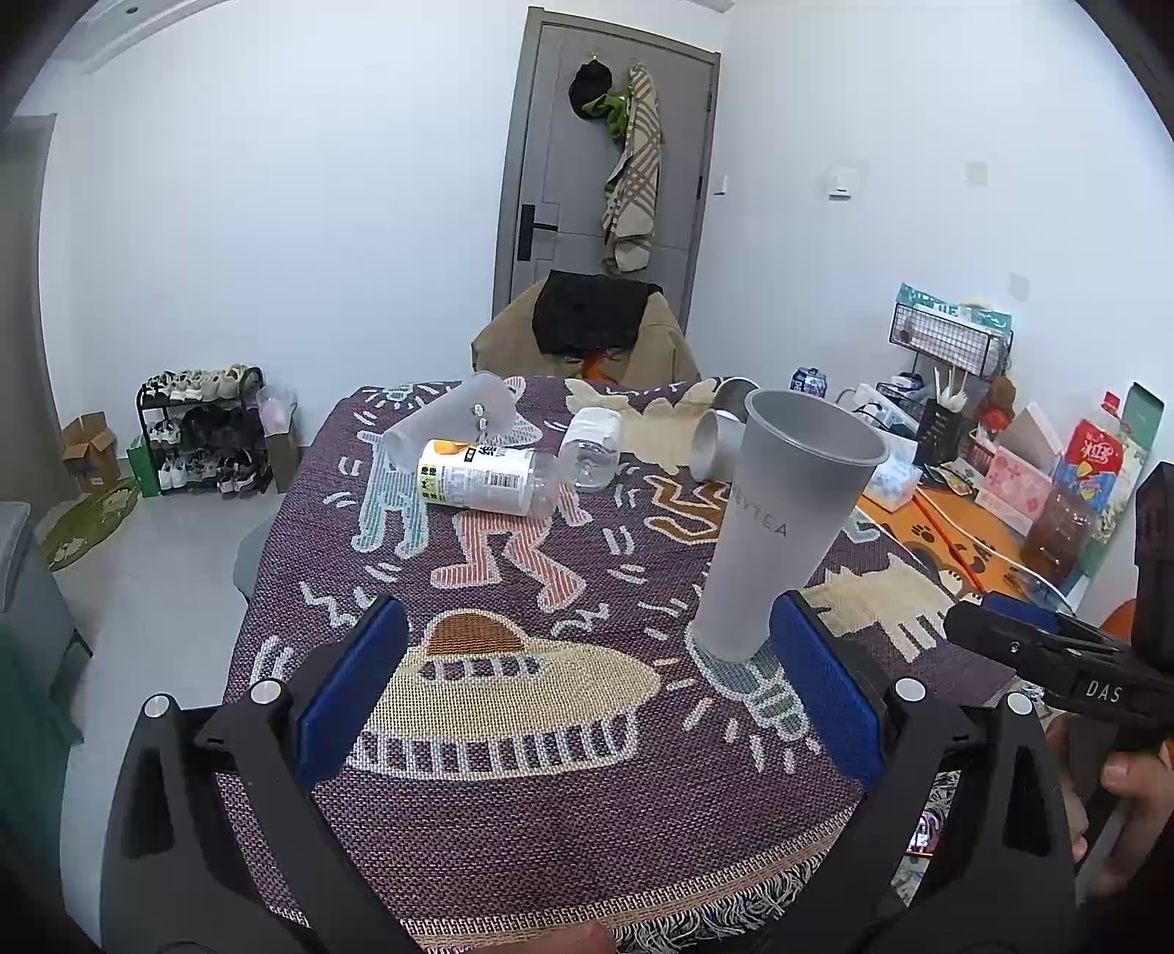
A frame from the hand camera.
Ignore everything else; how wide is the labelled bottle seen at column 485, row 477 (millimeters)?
61
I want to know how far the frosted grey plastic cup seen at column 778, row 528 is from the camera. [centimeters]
22.4
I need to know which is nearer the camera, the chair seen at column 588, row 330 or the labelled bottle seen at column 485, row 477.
labelled bottle
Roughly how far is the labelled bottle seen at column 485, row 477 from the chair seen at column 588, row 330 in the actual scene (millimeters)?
820
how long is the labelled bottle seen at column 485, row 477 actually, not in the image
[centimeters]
13.0
